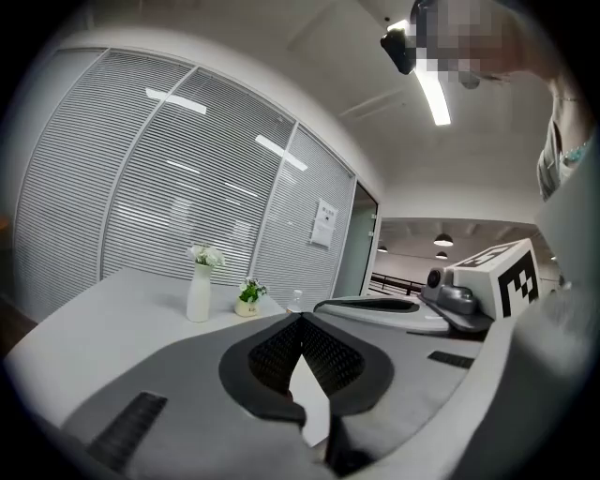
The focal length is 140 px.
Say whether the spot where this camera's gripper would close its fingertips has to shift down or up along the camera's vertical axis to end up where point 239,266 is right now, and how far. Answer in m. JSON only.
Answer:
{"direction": "down", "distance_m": 0.147}

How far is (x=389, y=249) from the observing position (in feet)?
14.565

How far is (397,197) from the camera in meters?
2.311

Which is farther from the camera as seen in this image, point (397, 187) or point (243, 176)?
point (397, 187)

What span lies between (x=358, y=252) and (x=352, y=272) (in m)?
0.383

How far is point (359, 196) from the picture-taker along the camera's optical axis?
2.337 meters

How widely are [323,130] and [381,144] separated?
1552mm

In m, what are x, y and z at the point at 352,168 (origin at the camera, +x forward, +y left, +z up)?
(1.818, -0.740, 1.043)

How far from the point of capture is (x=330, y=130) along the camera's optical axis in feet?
5.024

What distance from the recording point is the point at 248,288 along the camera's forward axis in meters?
0.650

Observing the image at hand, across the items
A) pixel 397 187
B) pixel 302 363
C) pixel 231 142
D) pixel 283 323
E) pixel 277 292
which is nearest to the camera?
pixel 283 323

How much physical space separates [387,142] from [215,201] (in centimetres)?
301.3

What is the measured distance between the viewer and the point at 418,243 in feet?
12.551

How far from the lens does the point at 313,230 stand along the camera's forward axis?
148.3 cm

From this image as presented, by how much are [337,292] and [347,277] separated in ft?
1.136

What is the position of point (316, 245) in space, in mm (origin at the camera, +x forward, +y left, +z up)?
(1542, -169, -43)

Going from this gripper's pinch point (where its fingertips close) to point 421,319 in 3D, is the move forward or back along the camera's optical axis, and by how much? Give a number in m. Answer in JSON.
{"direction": "back", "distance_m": 0.036}

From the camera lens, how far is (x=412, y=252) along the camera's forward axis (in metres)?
3.914

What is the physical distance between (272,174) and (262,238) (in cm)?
56.6

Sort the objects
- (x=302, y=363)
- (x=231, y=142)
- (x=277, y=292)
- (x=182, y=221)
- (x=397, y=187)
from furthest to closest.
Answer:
(x=397, y=187)
(x=277, y=292)
(x=231, y=142)
(x=182, y=221)
(x=302, y=363)

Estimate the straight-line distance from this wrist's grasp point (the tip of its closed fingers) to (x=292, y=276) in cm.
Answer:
130.0

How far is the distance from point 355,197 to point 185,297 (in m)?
2.633

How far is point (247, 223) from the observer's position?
1.067m

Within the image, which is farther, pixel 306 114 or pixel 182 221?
pixel 306 114

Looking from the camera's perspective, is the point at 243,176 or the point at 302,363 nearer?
the point at 302,363

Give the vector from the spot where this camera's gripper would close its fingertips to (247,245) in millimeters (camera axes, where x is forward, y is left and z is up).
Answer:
(969, 436, 23)

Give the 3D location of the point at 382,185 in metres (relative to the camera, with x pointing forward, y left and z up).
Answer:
(2.462, -1.619, 1.113)
